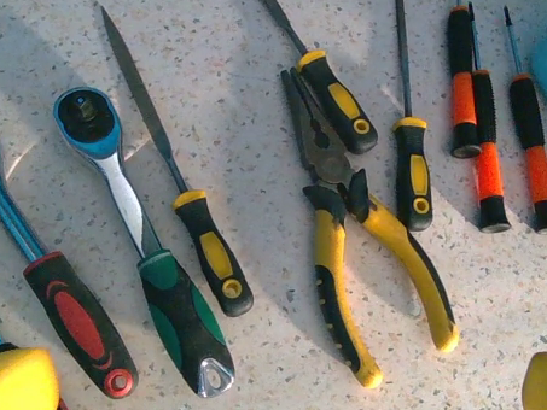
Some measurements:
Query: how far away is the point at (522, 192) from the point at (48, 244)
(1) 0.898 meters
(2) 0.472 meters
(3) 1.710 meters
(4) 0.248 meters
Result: 4
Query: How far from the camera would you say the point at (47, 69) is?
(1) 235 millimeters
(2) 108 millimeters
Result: 1
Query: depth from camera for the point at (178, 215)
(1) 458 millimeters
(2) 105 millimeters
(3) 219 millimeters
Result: 3
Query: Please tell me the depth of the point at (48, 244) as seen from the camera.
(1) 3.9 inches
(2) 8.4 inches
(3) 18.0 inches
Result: 2
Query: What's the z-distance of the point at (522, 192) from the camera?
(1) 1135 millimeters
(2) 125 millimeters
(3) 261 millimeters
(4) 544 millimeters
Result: 3
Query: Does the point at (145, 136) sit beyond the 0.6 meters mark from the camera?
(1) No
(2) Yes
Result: 1
